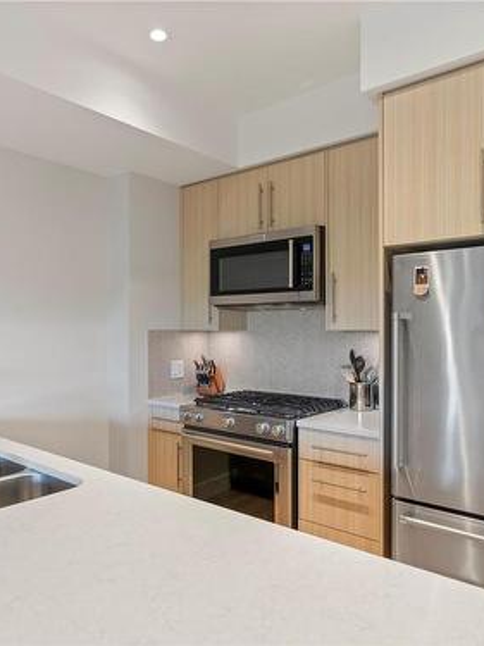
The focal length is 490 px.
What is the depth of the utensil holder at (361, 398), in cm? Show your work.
Endpoints: (348, 396), (377, 396)
True size ≈ 15.4 cm
Size in pixels = 377 − 348 = 29 px
Distance = focal length × true size ÷ size in pixels = 490 × 15.4 ÷ 29 = 260.2 cm
